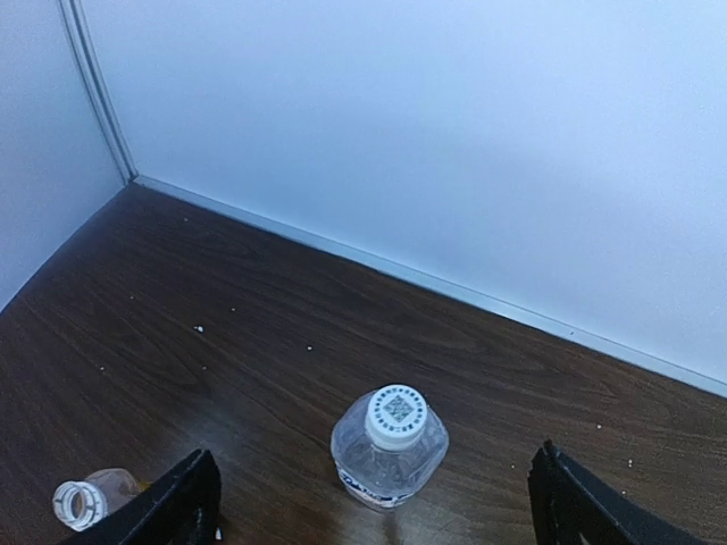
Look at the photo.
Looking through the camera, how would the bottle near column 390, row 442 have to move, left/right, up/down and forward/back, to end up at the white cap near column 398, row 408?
0.4 cm to the right, 1.8 cm up, 0.2 cm forward.
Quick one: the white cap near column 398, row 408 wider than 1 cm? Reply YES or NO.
YES.
